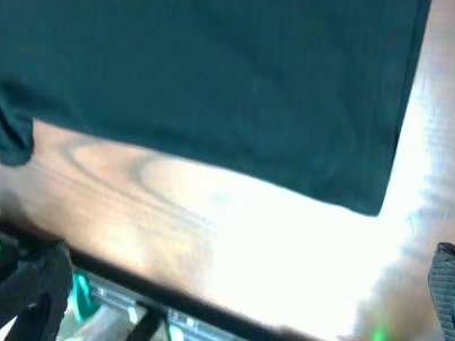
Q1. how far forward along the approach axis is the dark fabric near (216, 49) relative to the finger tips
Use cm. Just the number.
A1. 19.3

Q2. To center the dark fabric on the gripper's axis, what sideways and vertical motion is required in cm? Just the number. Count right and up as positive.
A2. (-2.5, 2.0)

